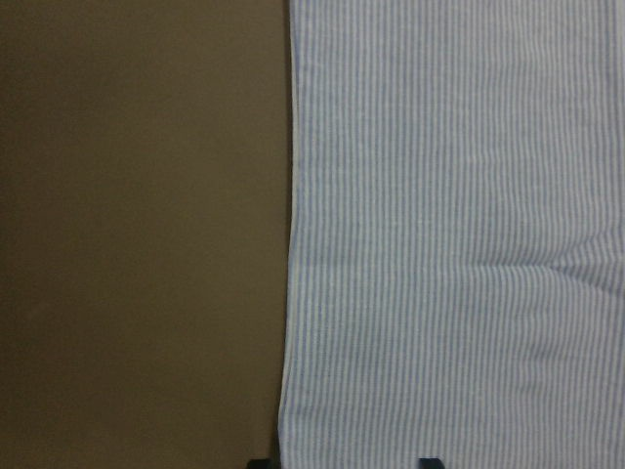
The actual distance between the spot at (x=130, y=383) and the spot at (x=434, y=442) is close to 11.0 centimeters.
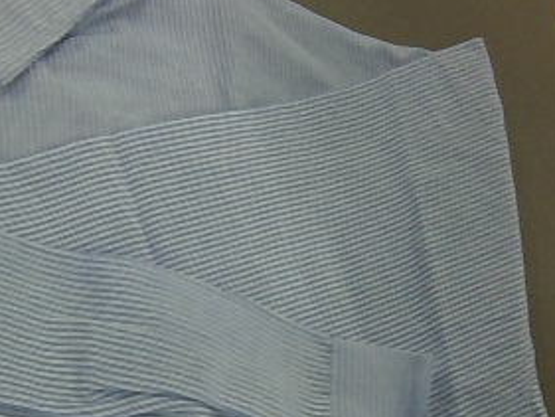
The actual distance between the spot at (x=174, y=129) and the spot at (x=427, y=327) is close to 14.0 centimeters.
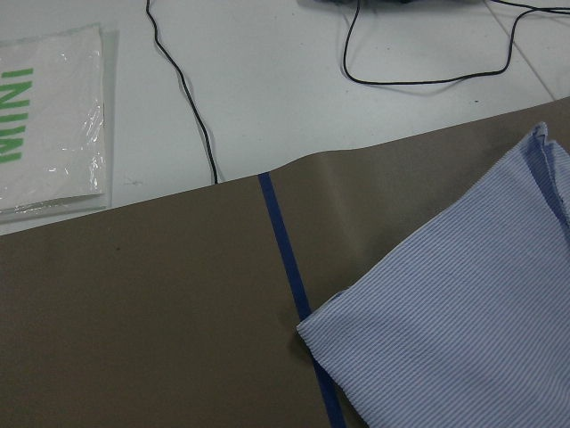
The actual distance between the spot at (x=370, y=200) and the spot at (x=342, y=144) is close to 16.7 centimeters.
